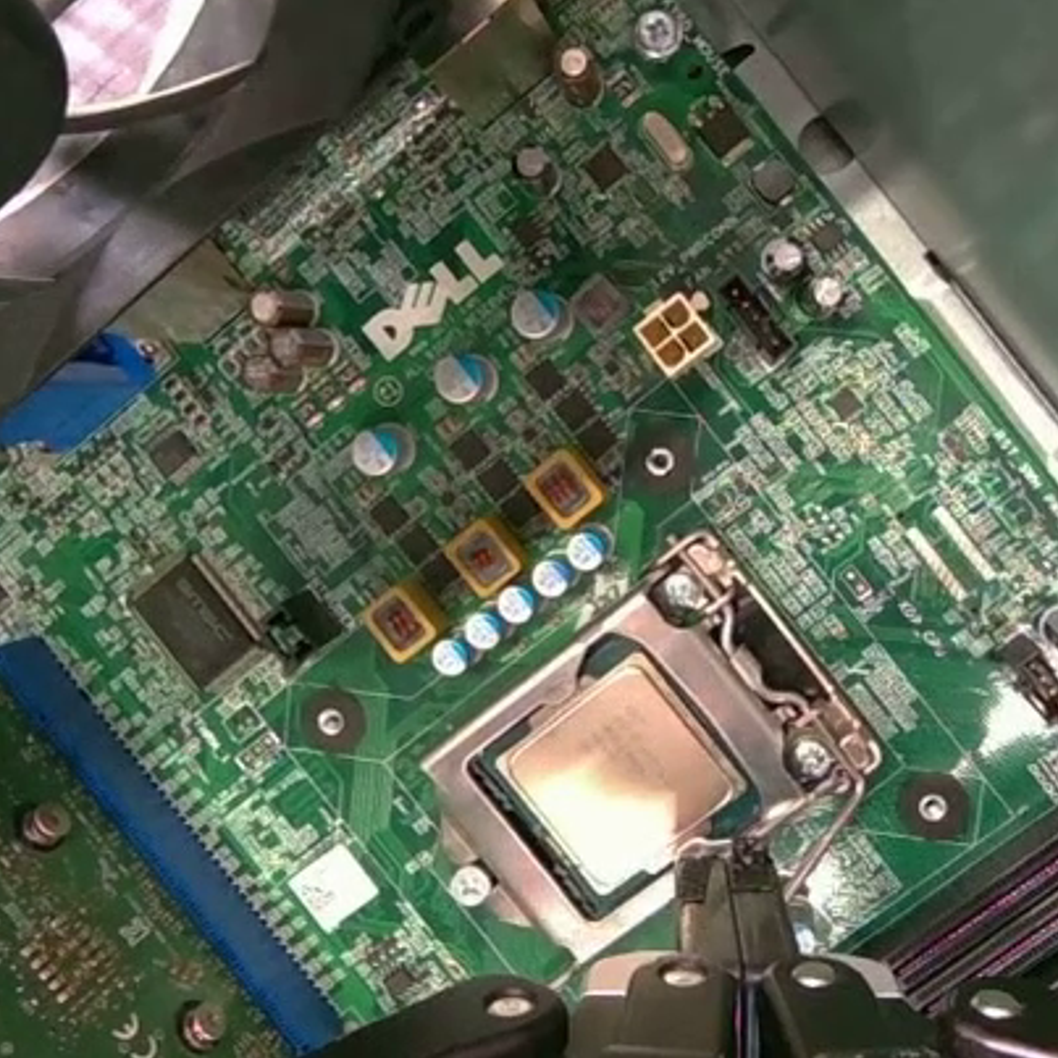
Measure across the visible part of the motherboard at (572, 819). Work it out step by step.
Actual size ~ 16.3 cm
Opposite edges: (291, 1044), (1032, 453)
Apparent size = sqrt((1032 - 291)**2 + (1044 - 453)**2) = 948 px
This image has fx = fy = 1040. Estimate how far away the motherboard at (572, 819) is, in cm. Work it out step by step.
Distance from the camera = focal length * actual size / apparent size = 1040 * 16.3 / 948 = 17.9 cm
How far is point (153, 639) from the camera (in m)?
0.188
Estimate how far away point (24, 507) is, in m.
0.188
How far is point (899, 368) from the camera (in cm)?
17.4
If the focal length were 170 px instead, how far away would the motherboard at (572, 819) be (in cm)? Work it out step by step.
Distance from the camera = focal length * actual size / apparent size = 170 * 16.3 / 948 = 2.9 cm
